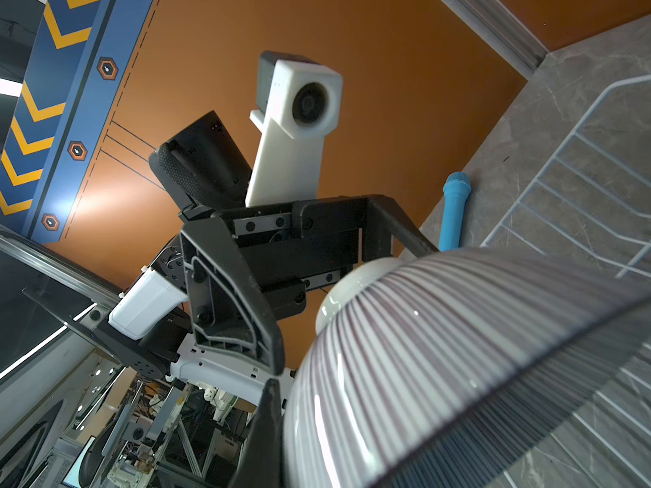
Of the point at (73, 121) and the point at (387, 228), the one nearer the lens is the point at (387, 228).
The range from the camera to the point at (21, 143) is 581 mm.
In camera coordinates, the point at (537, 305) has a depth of 57 mm.
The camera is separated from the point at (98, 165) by 614 mm.
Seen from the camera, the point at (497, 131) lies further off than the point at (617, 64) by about 165 mm.
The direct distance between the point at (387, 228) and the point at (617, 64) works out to 530 mm.
